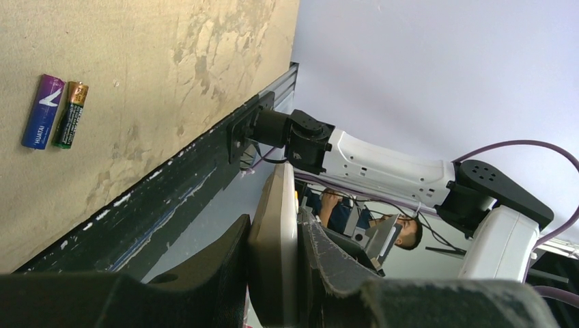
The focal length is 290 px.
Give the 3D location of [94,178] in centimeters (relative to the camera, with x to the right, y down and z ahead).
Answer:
(-15.4, 0.9, 22.3)

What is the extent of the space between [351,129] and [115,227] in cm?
64.3

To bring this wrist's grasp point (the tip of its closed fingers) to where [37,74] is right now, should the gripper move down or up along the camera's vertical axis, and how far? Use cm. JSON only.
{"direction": "up", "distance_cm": 7.6}

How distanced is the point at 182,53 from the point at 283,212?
24.1cm

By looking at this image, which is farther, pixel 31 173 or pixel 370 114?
pixel 370 114

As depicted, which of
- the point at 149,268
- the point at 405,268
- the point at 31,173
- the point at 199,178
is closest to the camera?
the point at 31,173

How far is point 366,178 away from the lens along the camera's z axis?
1.552ft

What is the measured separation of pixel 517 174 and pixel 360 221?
44.2 cm

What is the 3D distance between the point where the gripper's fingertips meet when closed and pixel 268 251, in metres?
0.044

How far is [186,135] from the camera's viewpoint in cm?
33.9

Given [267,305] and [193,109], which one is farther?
[193,109]

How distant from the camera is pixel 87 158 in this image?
0.213 meters

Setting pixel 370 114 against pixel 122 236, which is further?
pixel 370 114

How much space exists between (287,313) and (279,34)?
0.555 metres

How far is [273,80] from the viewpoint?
610 mm

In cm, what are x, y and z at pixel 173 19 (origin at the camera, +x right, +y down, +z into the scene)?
(-10.8, -13.2, 26.0)

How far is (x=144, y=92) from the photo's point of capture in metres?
0.250

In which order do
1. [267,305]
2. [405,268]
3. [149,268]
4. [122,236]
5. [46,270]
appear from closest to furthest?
[267,305]
[46,270]
[122,236]
[149,268]
[405,268]

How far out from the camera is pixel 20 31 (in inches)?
5.92

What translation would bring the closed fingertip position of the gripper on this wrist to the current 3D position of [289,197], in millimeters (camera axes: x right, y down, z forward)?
(6, -11, -28)

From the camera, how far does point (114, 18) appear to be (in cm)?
20.1

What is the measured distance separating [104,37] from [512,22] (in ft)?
2.375

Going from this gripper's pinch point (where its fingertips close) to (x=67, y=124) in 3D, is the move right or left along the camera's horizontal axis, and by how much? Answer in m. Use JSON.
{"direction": "left", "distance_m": 0.133}

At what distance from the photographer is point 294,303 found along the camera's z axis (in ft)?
0.347

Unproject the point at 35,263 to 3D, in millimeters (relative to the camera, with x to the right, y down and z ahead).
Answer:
(-174, 65, 195)

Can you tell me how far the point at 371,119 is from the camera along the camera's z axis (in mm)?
768

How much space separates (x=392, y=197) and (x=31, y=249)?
80.0 cm
